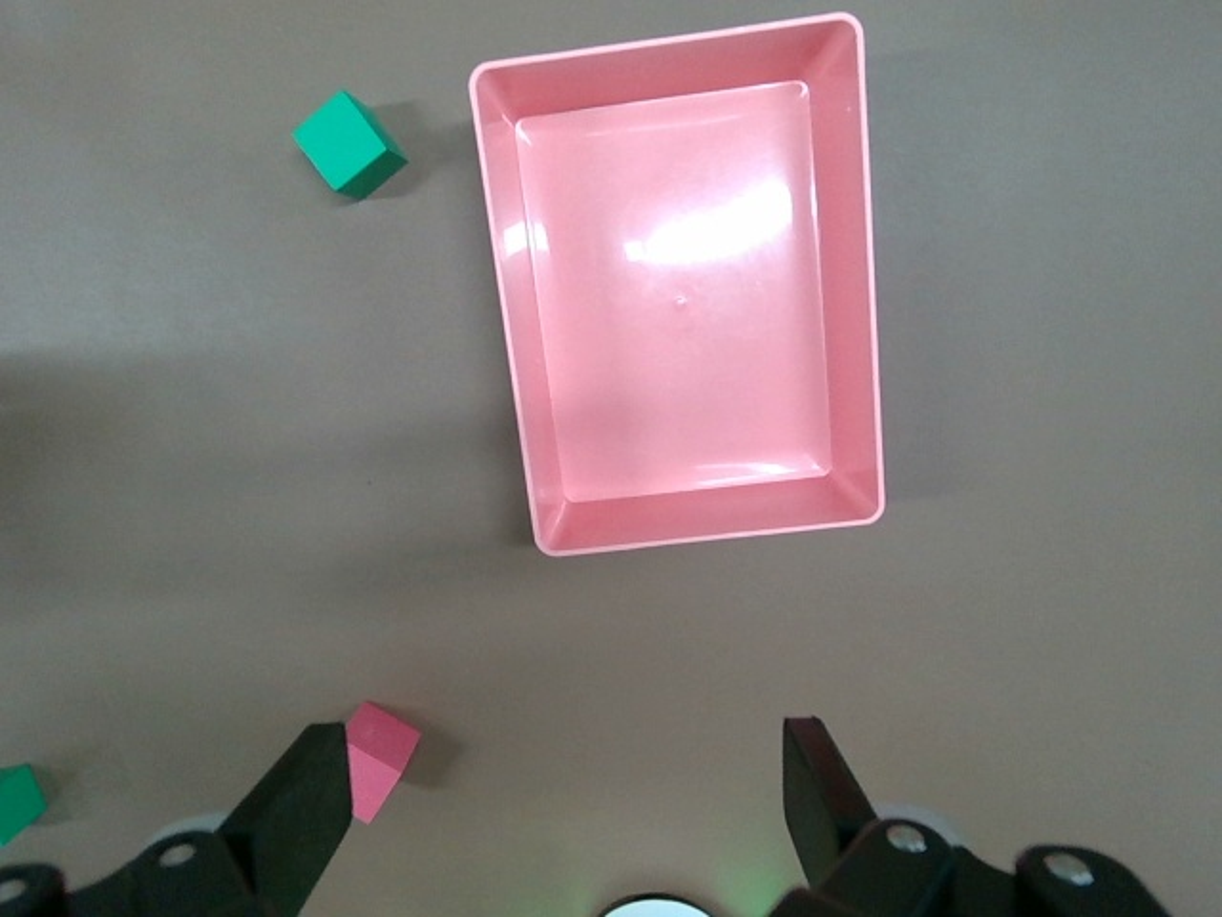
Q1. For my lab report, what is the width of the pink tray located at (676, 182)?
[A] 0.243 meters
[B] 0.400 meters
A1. A

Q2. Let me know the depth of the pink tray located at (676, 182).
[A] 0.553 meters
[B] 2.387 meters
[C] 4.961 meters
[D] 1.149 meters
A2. A

